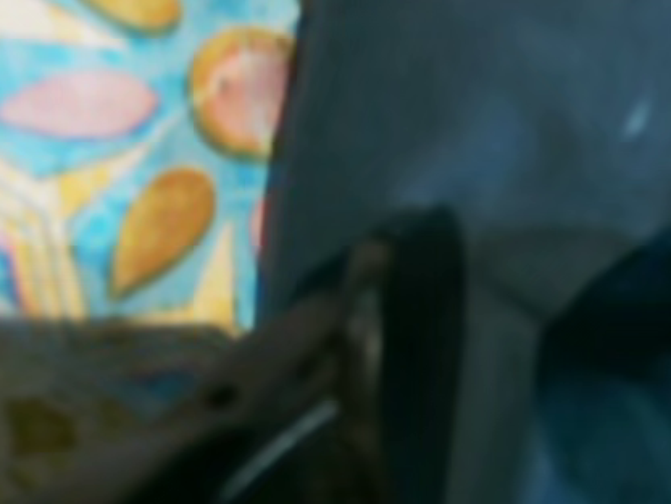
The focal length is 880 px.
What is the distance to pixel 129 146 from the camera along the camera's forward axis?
0.130m

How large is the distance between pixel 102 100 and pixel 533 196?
0.057 m

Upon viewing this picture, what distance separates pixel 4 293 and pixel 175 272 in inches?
0.77

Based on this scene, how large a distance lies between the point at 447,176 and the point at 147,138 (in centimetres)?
3.9

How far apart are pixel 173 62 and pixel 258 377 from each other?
2.24 inches

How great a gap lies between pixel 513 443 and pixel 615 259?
0.031 meters

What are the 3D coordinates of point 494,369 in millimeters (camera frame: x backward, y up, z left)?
(-127, -17, -23)

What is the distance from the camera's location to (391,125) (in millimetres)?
123

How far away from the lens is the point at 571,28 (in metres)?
0.124

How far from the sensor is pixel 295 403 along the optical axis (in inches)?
3.34

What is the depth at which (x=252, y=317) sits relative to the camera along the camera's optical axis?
0.132 m

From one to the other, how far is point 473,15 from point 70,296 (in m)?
0.064

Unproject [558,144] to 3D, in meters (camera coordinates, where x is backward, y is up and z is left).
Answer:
(-0.125, 0.016, -0.032)

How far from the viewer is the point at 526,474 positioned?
127mm

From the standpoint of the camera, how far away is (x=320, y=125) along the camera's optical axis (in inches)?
4.94

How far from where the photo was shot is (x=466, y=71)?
123mm

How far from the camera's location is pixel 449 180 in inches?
4.89

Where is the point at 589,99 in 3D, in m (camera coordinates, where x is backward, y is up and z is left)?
(-0.125, 0.023, -0.036)
